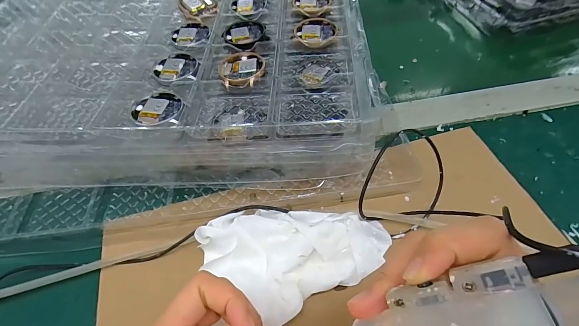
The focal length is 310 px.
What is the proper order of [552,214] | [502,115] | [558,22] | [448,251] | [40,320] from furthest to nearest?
[558,22] > [502,115] > [552,214] > [40,320] > [448,251]

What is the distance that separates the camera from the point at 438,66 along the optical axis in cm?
40.0

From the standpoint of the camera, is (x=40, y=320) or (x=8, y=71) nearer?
(x=40, y=320)

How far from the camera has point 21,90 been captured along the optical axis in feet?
0.954

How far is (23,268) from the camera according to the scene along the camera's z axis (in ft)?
0.838

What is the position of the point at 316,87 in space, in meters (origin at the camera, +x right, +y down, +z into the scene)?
(0.025, -0.068, 0.278)

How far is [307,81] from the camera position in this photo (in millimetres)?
285

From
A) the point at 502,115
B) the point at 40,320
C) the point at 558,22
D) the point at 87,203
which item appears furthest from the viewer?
the point at 558,22

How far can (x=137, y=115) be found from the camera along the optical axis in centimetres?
25.9

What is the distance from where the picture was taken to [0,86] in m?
0.293

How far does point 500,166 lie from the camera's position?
29.0 centimetres

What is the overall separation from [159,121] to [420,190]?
0.232 m

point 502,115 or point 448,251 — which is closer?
point 448,251

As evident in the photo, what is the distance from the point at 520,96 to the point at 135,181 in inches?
16.43

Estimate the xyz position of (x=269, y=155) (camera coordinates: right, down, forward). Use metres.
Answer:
(-0.016, -0.006, 0.249)

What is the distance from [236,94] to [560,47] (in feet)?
1.602

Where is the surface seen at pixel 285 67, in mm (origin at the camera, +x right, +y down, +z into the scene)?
(-4, -93, 298)

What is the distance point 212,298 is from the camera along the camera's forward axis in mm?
164

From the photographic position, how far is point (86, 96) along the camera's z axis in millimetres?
284

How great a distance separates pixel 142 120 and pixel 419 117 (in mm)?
274

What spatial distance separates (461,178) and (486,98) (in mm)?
116

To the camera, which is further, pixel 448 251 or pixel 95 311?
pixel 95 311

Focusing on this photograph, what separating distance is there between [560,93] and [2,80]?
1.908 feet
